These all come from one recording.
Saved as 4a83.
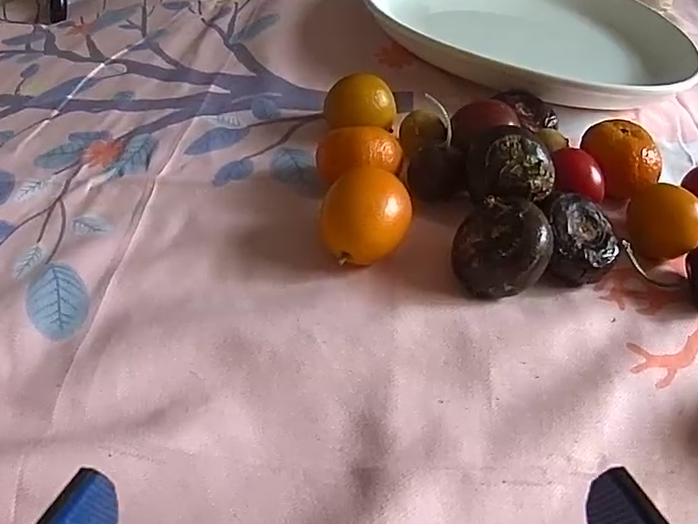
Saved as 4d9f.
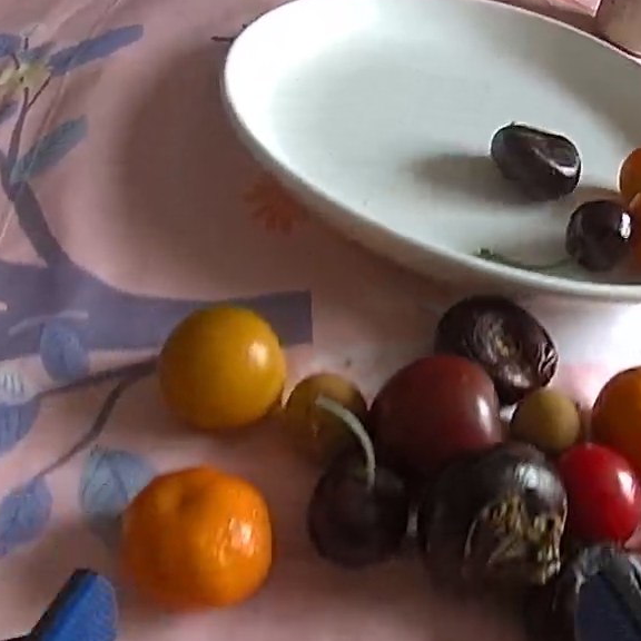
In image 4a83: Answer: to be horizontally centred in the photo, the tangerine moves left.
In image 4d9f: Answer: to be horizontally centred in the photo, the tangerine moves right.
